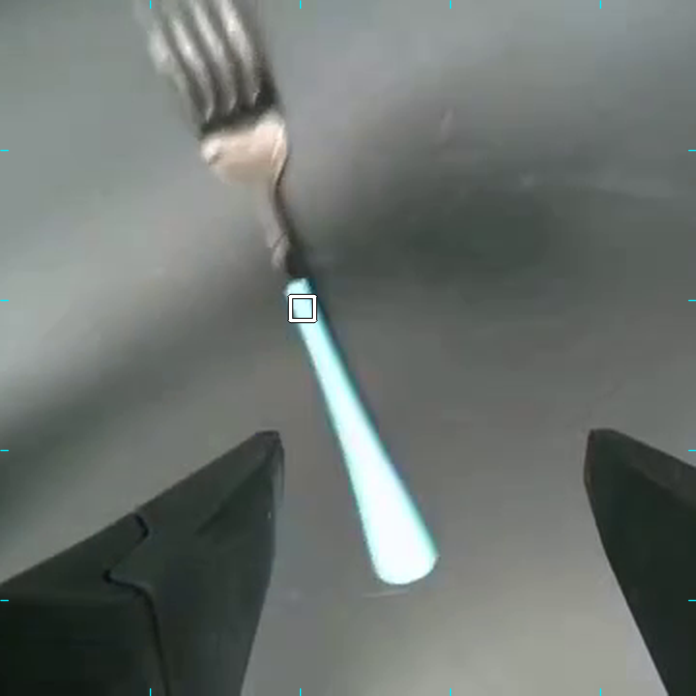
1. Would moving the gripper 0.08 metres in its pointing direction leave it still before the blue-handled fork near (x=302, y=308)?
Yes.
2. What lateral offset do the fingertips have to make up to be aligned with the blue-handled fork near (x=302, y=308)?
0.036 metres left.
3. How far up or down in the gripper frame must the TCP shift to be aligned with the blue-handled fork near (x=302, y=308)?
0.001 metres up.
